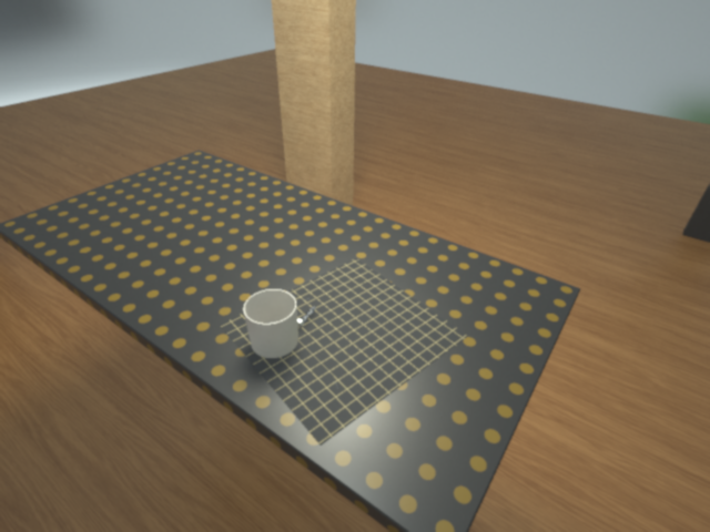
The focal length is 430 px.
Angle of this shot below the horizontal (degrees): 37
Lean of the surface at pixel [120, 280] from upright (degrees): 90
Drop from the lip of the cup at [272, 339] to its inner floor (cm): 6.7
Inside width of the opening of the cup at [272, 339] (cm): 7.5
